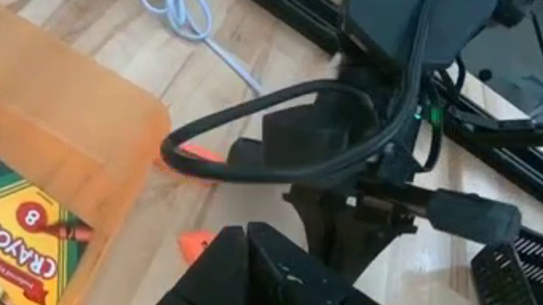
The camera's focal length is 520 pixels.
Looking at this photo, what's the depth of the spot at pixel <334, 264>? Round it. 13 inches from the camera.
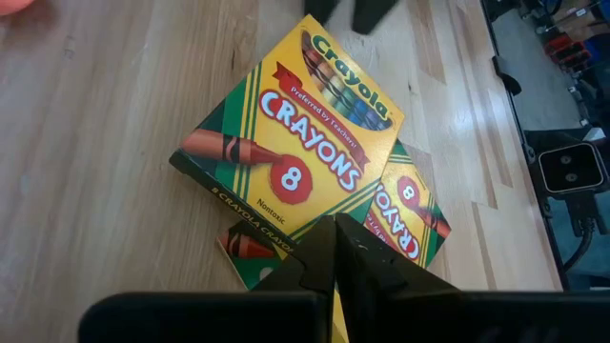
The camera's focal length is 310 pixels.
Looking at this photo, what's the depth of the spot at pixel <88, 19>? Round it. 4 inches from the camera.
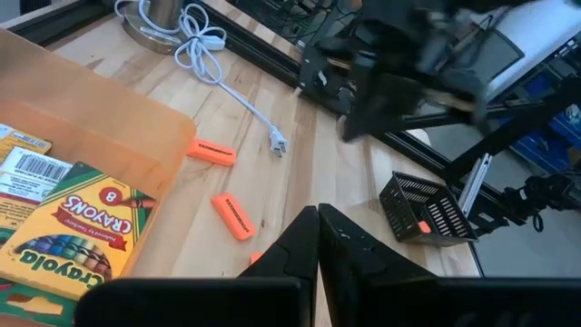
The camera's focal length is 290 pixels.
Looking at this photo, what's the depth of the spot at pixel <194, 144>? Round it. 14 inches from the camera.
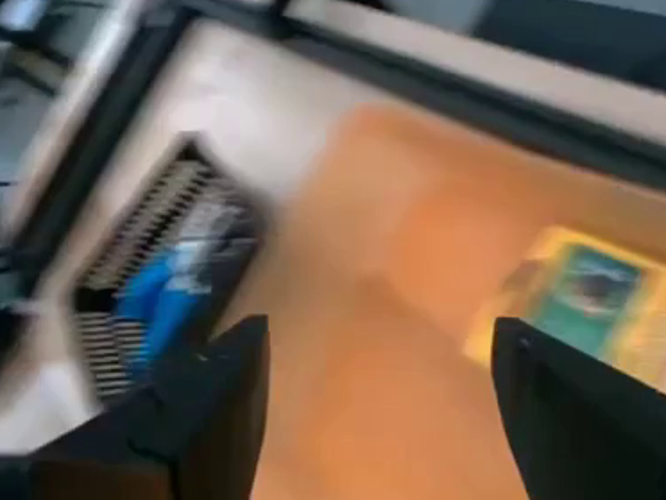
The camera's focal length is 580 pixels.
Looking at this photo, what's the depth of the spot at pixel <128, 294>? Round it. 15 inches from the camera.
